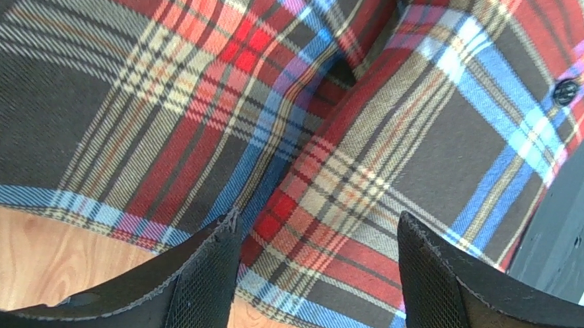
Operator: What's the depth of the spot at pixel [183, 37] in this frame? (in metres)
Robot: about 0.143 m
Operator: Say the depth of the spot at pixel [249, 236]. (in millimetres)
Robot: about 170 mm
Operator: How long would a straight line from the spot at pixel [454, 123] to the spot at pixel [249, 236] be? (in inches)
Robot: about 3.5 in
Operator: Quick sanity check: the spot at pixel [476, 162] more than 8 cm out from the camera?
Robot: yes
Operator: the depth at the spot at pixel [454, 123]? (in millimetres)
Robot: about 158 mm
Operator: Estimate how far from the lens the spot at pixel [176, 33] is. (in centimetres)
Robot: about 14.1 cm
